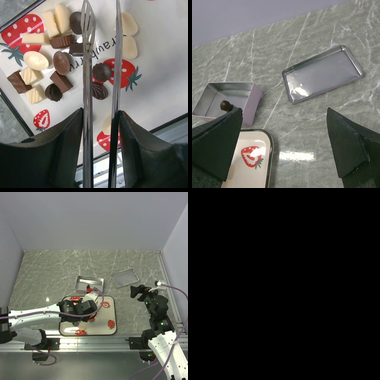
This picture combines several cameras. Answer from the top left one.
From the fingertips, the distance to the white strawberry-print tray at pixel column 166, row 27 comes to 174 mm.
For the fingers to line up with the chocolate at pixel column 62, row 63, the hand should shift 65 mm to the left.
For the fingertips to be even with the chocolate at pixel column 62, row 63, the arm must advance 106 mm.
